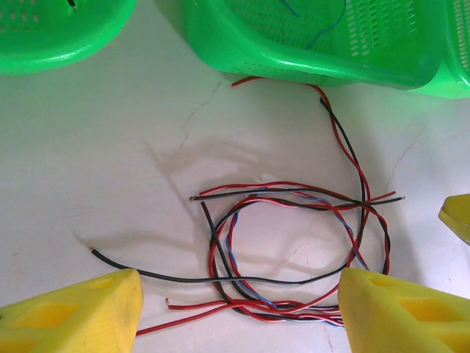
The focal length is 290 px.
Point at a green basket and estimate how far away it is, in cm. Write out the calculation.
Position in the image: (385, 42)
Edges: (189, 44), (442, 44)
Size in pixels = 442 − 189 = 253 px
Actual size ≈ 24.1 cm
Distance = focal length × actual size / size in pixels = 290 × 24.1 / 253 = 27.6 cm
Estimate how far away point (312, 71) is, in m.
0.197
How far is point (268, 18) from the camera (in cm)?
29.9
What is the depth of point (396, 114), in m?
0.397
